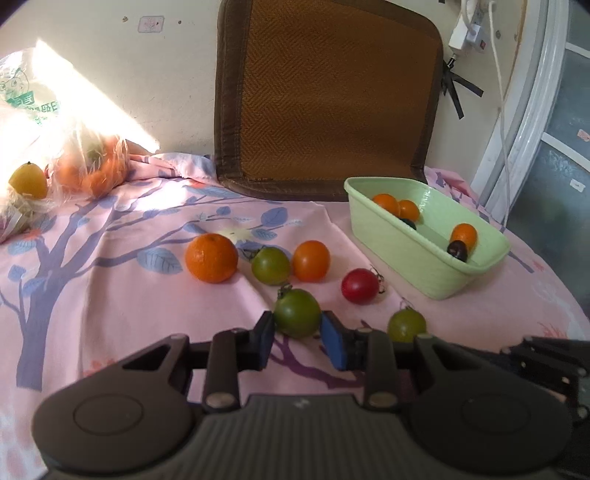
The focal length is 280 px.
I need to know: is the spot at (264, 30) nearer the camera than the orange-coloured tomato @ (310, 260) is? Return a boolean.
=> False
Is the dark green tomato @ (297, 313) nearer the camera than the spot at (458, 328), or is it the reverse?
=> The dark green tomato @ (297, 313)
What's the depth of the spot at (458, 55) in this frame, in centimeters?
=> ~35.0 centimeters
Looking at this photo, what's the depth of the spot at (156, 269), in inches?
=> ~7.3 inches
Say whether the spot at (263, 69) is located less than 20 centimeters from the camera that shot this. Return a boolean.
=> False
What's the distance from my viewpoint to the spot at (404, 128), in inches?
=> ~16.4 inches
